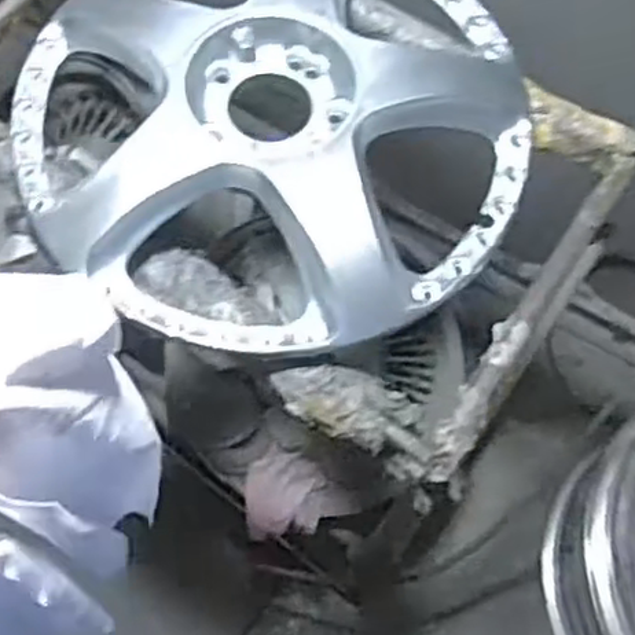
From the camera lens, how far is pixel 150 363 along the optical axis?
1155 mm

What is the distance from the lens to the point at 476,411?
0.693m

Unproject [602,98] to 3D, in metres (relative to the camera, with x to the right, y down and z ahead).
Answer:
(0.319, -0.248, 1.018)

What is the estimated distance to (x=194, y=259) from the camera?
0.730m

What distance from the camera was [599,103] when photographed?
3.358 ft

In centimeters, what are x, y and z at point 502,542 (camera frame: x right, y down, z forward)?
(24.5, 29.6, 129.7)

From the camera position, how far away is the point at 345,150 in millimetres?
690

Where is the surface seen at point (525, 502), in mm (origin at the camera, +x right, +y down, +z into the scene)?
(280, 246, 1306)

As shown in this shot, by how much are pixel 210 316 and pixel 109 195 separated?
0.125 meters

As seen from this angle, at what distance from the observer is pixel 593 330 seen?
1.420 meters

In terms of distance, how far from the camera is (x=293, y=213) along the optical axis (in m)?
0.671

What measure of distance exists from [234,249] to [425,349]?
10.62 inches

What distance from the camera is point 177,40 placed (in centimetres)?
72.5

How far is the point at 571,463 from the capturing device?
136.7 centimetres

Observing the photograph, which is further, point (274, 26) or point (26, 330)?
point (274, 26)

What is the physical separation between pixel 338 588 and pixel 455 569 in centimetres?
15.9

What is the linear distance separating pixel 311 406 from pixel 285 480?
0.455 metres

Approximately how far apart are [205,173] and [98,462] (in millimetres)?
310

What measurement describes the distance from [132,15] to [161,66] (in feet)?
0.234
